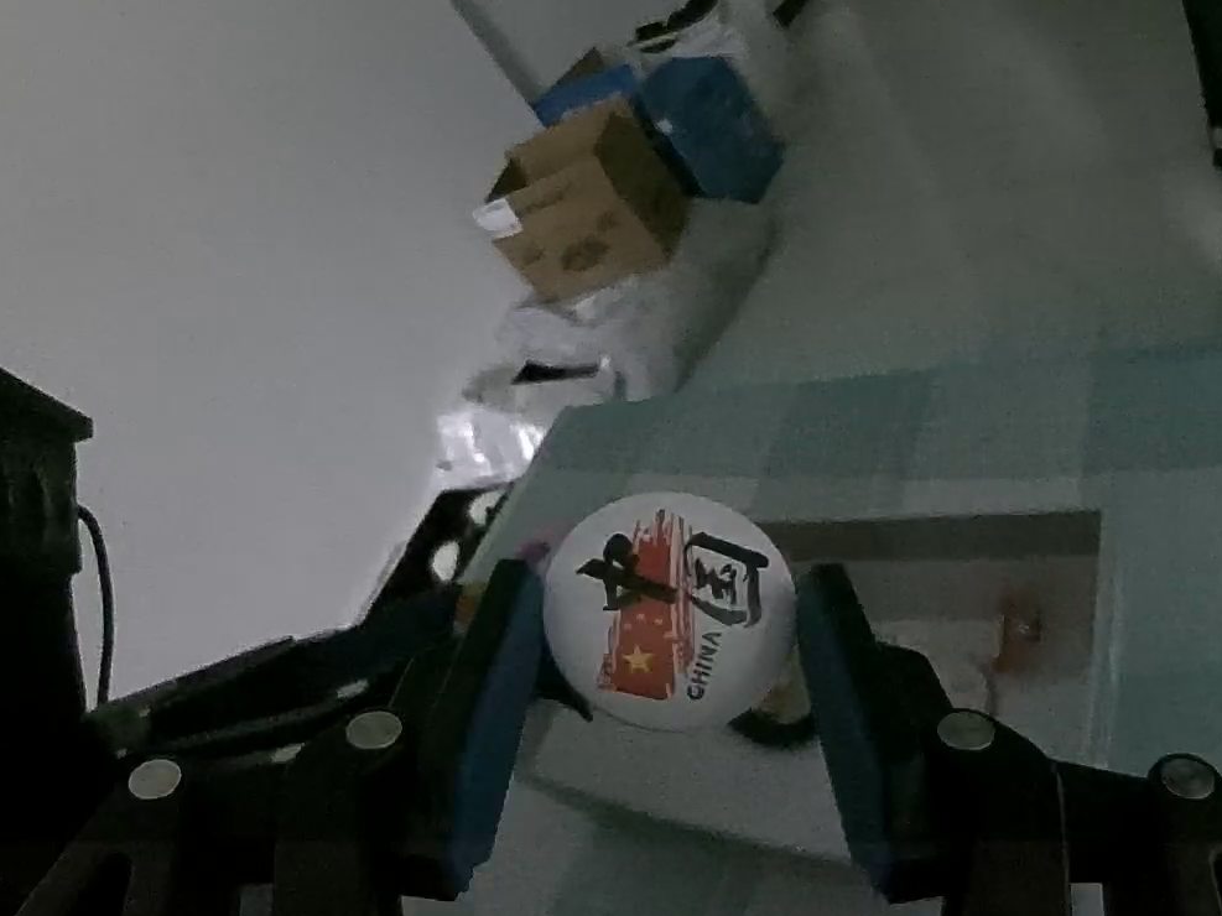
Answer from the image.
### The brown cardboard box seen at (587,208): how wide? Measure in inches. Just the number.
11.5

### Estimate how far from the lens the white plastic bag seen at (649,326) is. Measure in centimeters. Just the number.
112.7

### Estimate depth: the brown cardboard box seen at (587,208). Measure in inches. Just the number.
44.3

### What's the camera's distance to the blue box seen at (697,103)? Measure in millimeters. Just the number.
1292

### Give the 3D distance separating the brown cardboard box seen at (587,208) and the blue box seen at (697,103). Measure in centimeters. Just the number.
33.4

